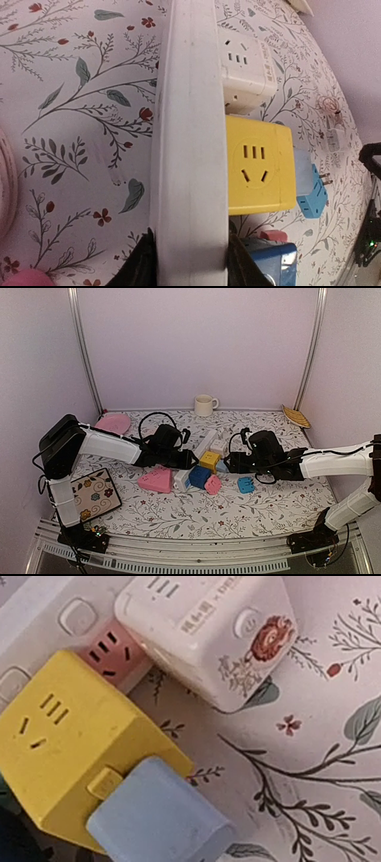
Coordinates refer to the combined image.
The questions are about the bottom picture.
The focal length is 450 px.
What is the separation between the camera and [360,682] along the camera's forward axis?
21.7 centimetres

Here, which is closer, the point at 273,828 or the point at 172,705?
the point at 273,828

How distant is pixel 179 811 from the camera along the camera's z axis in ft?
0.497

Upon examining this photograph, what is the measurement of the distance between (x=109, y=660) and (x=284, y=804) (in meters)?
0.107

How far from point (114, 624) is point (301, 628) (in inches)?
3.97

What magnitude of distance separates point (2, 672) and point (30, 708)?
0.020 m

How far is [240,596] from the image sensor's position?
17.0 centimetres

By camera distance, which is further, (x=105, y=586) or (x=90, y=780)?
(x=105, y=586)

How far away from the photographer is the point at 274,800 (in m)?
0.207

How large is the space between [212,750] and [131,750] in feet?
0.225

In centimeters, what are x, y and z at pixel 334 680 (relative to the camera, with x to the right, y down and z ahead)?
(7.3, -1.9, 22.2)

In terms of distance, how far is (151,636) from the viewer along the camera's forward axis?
7.18 inches

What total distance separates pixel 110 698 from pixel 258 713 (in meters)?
0.087

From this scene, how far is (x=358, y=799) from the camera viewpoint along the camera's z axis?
0.197m

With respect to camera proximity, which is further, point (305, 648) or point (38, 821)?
point (305, 648)

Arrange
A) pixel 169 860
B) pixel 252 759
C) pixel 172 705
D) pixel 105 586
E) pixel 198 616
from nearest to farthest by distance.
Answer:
pixel 169 860
pixel 198 616
pixel 105 586
pixel 252 759
pixel 172 705

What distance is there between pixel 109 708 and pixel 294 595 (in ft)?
0.452

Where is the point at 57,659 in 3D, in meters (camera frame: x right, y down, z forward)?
(-0.058, -0.026, 0.189)

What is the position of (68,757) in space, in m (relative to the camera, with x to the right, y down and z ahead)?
(-0.045, 0.014, 0.161)

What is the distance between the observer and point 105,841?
0.509 ft

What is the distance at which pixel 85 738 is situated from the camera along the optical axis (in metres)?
0.162

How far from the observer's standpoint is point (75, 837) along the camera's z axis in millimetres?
165

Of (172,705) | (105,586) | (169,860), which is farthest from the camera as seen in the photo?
(172,705)
